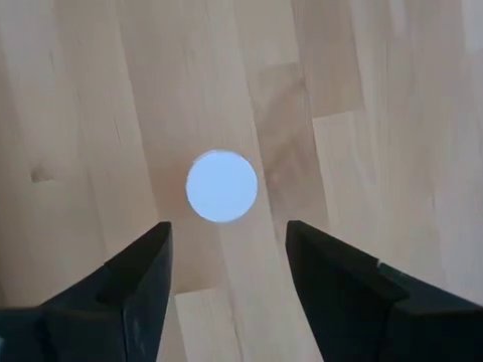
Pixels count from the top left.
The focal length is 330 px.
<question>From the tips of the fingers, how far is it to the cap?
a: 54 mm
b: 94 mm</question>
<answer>b</answer>
